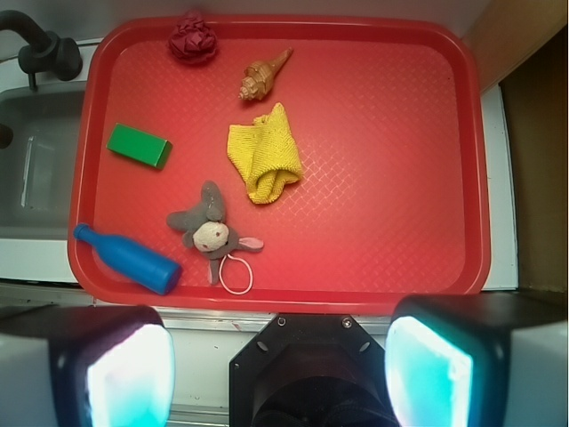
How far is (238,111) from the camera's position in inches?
11.96

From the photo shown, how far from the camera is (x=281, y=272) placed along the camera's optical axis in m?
0.285

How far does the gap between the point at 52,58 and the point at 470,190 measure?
0.466 meters

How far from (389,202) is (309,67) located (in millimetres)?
165

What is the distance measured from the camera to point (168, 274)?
0.857 feet

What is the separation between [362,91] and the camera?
302mm

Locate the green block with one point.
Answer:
(139, 147)

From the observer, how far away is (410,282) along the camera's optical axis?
281 mm

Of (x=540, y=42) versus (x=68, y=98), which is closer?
(x=540, y=42)

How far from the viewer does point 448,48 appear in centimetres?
29.7

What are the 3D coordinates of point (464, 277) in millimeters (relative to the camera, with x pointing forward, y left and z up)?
(276, -189, -58)

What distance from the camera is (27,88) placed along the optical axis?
327mm

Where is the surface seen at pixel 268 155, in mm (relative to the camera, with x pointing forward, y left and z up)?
(253, 2, 54)

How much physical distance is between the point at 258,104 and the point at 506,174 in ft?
0.889

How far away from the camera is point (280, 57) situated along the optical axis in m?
0.302

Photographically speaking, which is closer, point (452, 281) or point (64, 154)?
point (452, 281)

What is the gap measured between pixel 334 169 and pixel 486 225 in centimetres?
15.7
